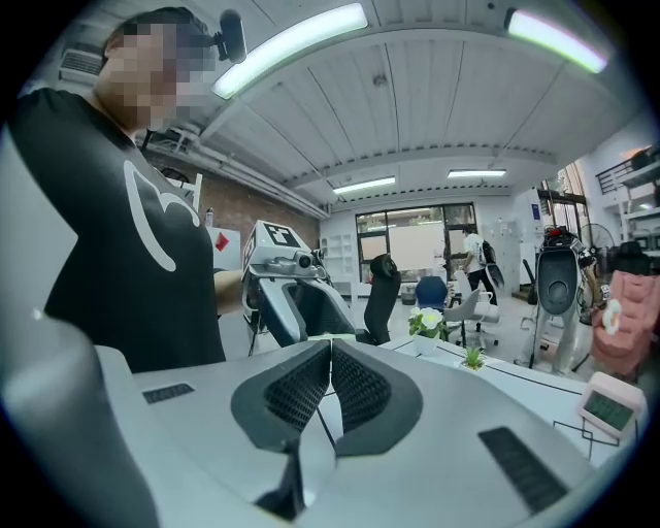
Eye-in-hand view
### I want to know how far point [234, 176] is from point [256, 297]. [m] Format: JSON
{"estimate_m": 2.59}

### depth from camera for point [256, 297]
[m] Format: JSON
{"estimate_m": 0.18}

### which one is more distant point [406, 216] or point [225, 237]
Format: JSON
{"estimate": "point [406, 216]"}

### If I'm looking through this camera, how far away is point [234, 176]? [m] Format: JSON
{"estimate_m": 1.94}

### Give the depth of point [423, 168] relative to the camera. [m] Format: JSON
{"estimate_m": 2.57}

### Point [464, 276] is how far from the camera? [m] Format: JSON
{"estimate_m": 1.59}

